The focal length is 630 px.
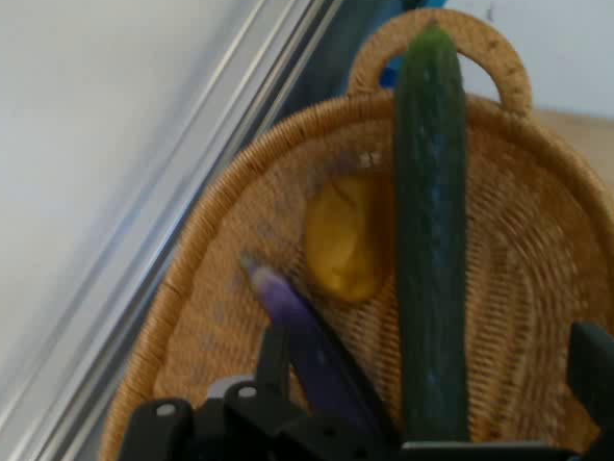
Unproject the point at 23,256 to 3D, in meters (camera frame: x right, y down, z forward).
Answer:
(-0.220, 0.020, 0.493)

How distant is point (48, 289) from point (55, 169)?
0.316ft

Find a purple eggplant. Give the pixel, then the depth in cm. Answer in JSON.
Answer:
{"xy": [302, 328], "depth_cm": 39.3}

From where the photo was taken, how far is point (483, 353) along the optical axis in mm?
385

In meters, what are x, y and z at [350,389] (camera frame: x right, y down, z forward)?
(0.025, 0.094, 0.370)

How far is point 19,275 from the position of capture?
1.624ft

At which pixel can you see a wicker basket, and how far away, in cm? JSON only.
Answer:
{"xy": [556, 254], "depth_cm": 38.0}

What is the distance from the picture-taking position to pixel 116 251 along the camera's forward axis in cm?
51.0

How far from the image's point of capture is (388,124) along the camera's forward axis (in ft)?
1.341

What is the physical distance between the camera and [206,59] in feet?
1.818

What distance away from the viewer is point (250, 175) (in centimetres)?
41.5

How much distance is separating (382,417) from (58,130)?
0.323m

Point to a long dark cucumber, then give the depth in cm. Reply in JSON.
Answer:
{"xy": [430, 224], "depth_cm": 31.9}

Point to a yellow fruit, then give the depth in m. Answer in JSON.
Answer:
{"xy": [348, 235], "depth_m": 0.378}

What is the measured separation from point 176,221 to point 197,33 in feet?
0.558

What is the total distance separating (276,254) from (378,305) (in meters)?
0.082

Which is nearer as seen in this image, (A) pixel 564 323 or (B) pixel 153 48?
(A) pixel 564 323

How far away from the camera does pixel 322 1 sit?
0.542 metres

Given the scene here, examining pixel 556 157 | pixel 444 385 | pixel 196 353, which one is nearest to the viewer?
pixel 444 385

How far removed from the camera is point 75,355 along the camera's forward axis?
486mm

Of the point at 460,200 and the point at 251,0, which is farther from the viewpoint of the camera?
the point at 251,0
